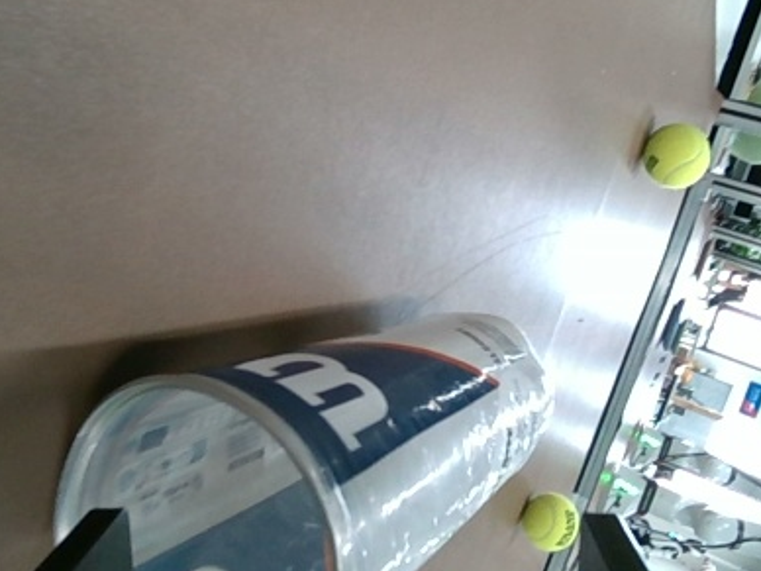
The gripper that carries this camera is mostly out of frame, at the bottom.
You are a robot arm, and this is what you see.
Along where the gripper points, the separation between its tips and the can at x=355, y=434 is 14 mm.
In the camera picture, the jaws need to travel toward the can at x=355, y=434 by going up.
